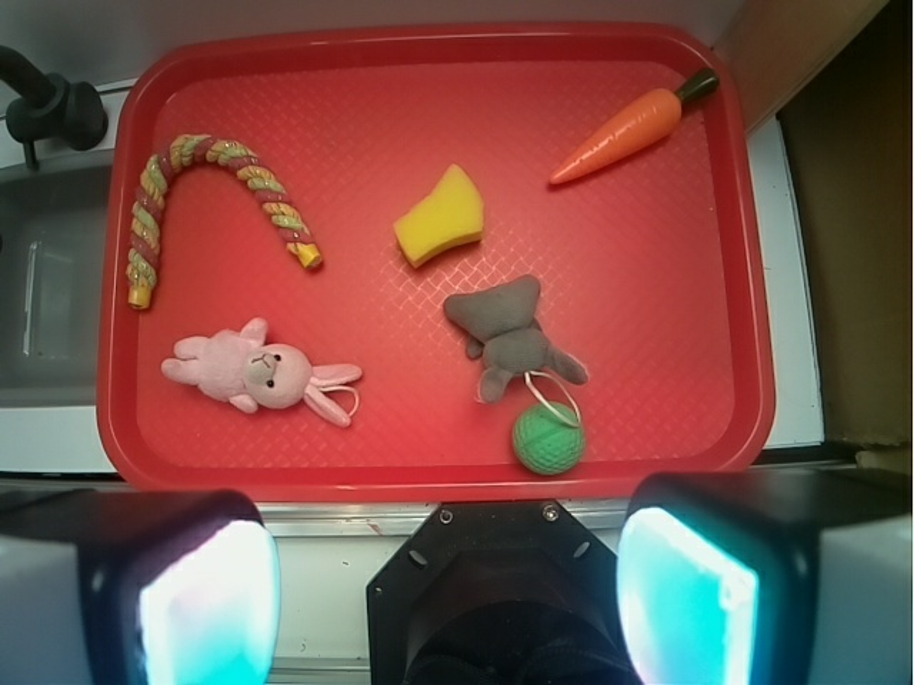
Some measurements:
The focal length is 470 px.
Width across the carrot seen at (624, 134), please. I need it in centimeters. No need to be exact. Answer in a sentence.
For the carrot seen at (624, 134), the width is 3 cm.
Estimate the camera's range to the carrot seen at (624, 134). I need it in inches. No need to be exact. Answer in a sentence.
The distance between the lens and the carrot seen at (624, 134) is 12 in.
